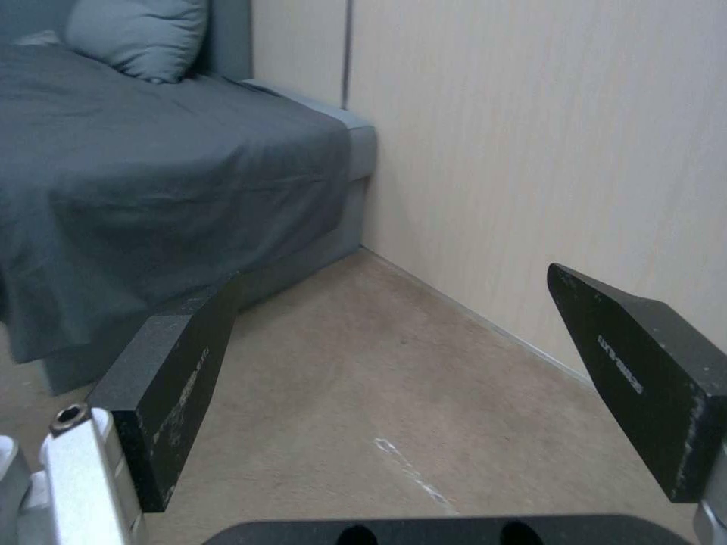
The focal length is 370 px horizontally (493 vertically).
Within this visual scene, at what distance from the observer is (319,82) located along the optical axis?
1.108 metres

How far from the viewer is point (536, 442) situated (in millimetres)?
688

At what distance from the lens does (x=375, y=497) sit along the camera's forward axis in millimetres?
567

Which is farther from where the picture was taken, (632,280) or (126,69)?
(126,69)

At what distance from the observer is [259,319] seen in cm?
84.3

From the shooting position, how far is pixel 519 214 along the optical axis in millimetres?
842

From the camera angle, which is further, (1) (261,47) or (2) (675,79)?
(1) (261,47)

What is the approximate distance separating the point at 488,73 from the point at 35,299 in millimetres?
846

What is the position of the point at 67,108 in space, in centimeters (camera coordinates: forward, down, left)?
(70.0, -23.2, 56.4)

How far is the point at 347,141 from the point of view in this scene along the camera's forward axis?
93.0 cm

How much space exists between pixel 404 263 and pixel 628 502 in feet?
2.126

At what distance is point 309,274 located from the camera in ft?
3.284

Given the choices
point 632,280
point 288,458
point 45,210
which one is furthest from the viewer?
point 632,280

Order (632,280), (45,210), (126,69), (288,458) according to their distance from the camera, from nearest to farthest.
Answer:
(45,210)
(288,458)
(632,280)
(126,69)

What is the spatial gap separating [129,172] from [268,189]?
0.255 m

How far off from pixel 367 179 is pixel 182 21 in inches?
26.48

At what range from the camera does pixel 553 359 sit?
87.2 cm

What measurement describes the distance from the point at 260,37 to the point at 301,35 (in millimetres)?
195

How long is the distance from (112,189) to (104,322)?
145mm

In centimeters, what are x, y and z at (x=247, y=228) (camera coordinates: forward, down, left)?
(73.5, -6.4, 23.2)

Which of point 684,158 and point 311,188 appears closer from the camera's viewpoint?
point 684,158

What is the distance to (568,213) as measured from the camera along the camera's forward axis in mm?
781

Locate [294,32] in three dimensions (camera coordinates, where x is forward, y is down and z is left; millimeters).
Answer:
(1121, -543, 210)
